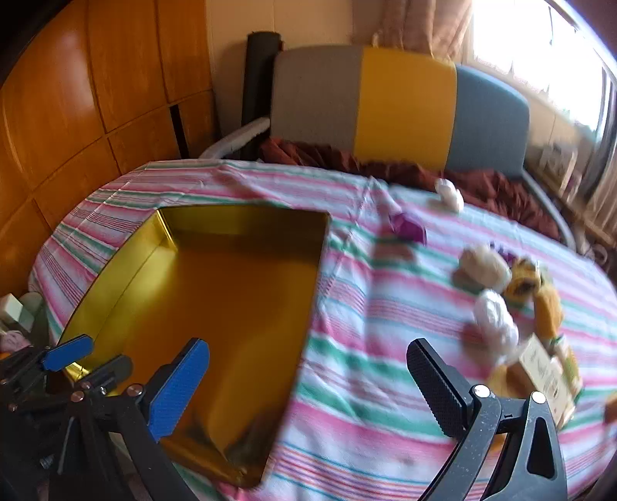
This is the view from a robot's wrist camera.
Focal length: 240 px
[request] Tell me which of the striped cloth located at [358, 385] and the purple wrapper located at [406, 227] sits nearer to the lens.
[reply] The striped cloth is closest.
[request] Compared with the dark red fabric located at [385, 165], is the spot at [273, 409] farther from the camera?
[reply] no
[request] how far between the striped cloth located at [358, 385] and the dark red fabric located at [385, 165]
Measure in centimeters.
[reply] Looks like 42.6 centimeters.
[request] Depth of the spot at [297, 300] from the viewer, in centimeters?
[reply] The depth is 25.3 centimeters.
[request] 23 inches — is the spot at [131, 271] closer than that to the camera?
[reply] yes
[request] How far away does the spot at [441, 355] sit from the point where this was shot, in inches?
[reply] About 7.8 inches from the camera.
